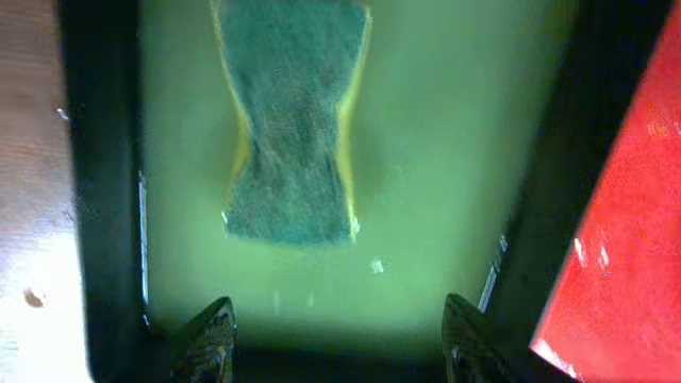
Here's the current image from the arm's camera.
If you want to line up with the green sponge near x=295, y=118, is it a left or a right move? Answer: Left, that's it.
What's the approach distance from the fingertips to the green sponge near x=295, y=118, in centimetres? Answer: It's 5.8 centimetres.
